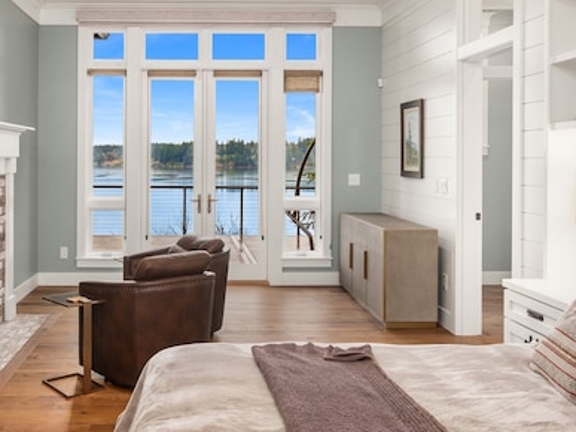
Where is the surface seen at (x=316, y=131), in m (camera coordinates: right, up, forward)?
(0.31, 0.95, 6.46)

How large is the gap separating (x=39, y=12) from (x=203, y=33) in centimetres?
177

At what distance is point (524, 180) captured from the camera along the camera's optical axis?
370 centimetres

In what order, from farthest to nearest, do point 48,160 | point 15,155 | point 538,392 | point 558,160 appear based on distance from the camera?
point 48,160 > point 15,155 > point 558,160 > point 538,392

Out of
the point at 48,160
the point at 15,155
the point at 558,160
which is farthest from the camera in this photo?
the point at 48,160

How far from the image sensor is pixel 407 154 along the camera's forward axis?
5598 millimetres

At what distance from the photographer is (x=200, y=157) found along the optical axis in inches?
248

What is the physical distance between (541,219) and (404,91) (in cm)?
253

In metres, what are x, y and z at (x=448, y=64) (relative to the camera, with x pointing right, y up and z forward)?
(1.30, 1.23, 4.72)

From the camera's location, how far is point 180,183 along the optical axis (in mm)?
6340

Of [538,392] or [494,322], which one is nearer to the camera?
[538,392]

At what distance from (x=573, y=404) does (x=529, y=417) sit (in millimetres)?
212

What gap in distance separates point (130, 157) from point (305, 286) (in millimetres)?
2395

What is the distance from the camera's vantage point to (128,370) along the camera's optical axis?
3.40 metres

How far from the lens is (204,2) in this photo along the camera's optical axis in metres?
5.91

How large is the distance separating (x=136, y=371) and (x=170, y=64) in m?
3.81

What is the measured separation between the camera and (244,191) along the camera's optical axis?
6463 mm

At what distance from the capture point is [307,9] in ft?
20.1

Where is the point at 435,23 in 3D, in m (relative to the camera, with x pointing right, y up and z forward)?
(1.26, 1.66, 4.97)

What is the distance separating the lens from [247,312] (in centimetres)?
528

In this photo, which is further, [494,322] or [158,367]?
[494,322]

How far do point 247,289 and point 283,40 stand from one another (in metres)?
2.75

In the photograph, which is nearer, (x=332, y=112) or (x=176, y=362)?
(x=176, y=362)
